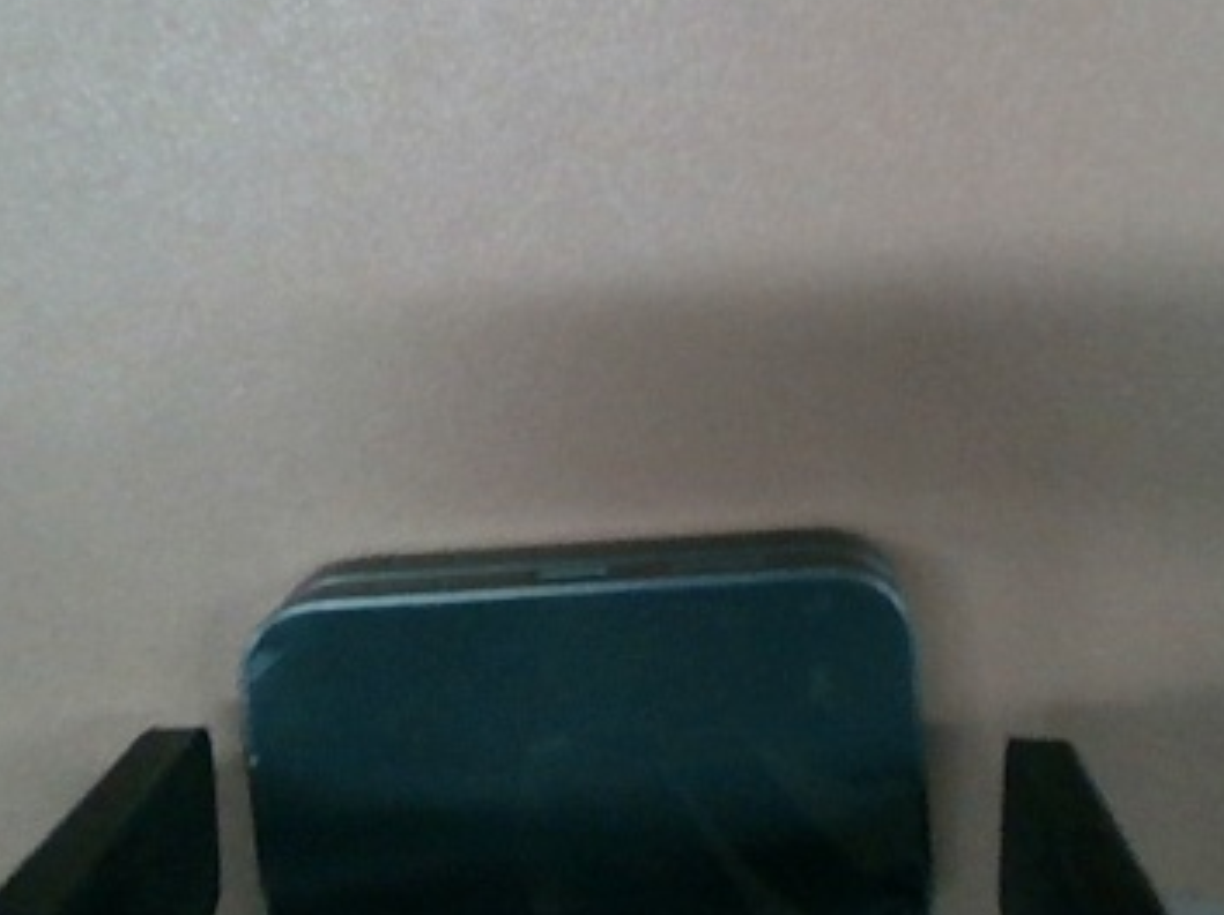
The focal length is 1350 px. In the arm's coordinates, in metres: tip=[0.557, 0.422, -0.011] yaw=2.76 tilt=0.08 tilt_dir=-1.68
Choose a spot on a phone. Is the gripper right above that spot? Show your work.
Phone: at (598, 833)
Where the gripper would land: (620, 770)
Error right in the picture ~ -0.001 m
Error up in the picture ~ 0.002 m
Picture right, in the arm's axes = (cos(yaw), sin(yaw)) = (cos(2.76), sin(2.76)) = (-0.928, 0.372)
Picture up, in the arm's axes = (-sin(yaw), cos(yaw)) = (-0.372, -0.928)
Move = error right * picture right + error up * picture up = -0.001 * (-0.928, 0.372) + 0.002 * (-0.372, -0.928) = (0.000, -0.002) m
New position = tip + move = (0.557, 0.422) + (0.000, -0.002) = (0.557, 0.420) m
Length of the move = sqrt(0.000**2 + (-0.002)**2) = 0.002 m
Lined up (within 0.02 m)? 0.002 < 0.02, so yes
